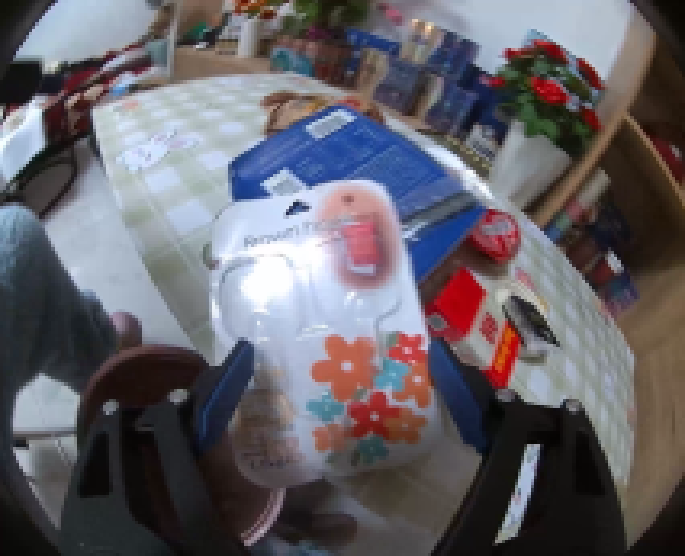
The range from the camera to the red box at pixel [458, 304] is 6.5 inches.
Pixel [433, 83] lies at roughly 23.6 inches from the camera.
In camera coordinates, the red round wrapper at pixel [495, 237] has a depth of 9.4 inches.
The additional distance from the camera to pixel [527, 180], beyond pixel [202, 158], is 8.7 inches.
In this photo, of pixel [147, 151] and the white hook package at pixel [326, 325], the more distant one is pixel [147, 151].
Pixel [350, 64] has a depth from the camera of 27.8 inches.
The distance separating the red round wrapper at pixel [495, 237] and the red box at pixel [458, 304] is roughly 4.8 inches.
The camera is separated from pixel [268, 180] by 6.7 inches.
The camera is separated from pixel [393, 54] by 25.5 inches.
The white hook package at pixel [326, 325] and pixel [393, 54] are 37.2 inches apart.
